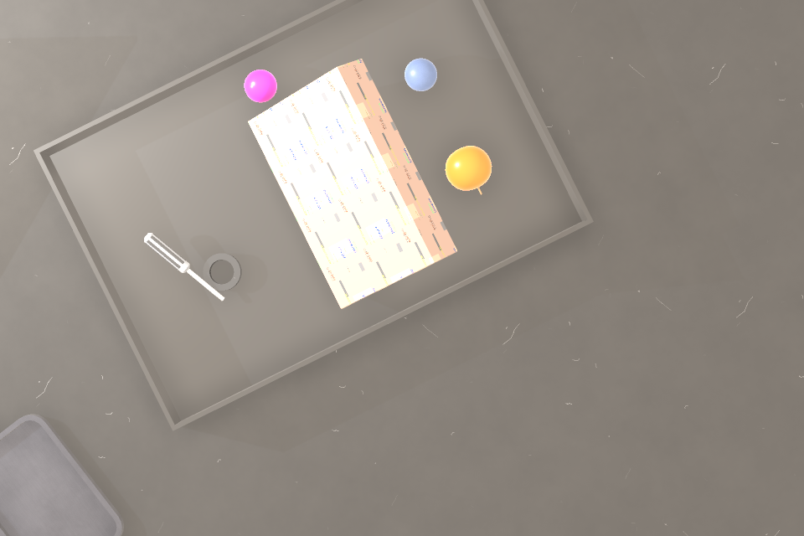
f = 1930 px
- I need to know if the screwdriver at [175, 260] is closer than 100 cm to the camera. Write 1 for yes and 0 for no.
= 0
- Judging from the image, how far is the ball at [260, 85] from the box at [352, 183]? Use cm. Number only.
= 19
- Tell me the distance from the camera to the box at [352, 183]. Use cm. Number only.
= 243
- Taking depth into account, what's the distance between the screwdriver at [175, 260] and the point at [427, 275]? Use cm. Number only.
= 33
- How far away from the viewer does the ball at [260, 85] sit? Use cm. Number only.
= 250
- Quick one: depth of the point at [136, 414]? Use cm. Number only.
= 254
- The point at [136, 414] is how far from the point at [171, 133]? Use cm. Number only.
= 37
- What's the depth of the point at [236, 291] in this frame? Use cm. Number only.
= 254
